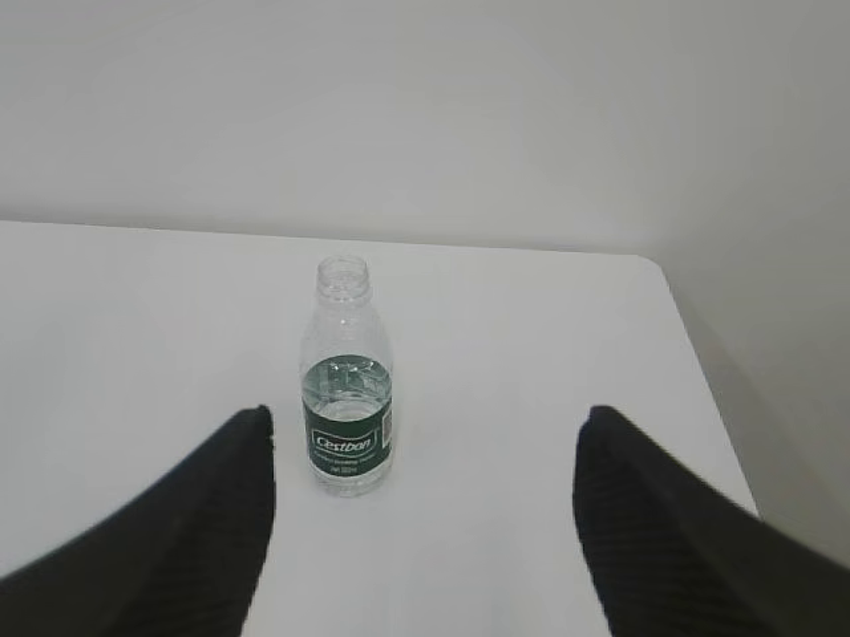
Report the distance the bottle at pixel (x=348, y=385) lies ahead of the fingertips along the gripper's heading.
Roughly 230 millimetres ahead of the tips.
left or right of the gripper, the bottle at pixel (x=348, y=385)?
Left, as far as I can tell.
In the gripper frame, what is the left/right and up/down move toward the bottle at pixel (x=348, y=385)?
Move the gripper 40 millimetres to the left and 135 millimetres down.
